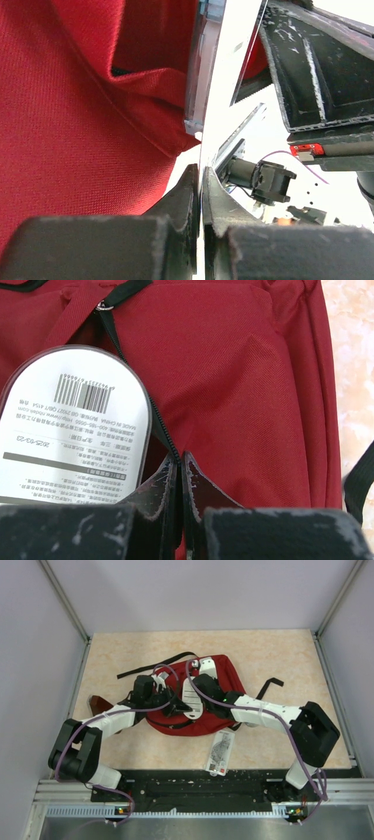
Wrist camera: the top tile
In the real scene, the point at column 289, row 81 and the point at column 337, row 89 are separated by 0.03 m, point to point.
Comparing the point at column 293, row 55 with the point at column 260, row 196, the nearer to the camera is the point at column 293, row 55.
The distance from the camera to the point at column 373, row 47 is 0.11 m.
Looking at the point at column 347, row 47 and the point at column 289, row 81, the one further back is the point at column 289, row 81.
The point at column 337, row 89 appears at a camera distance of 0.14 m.
The point at column 342, row 165 has a depth from the camera of 0.14 m.
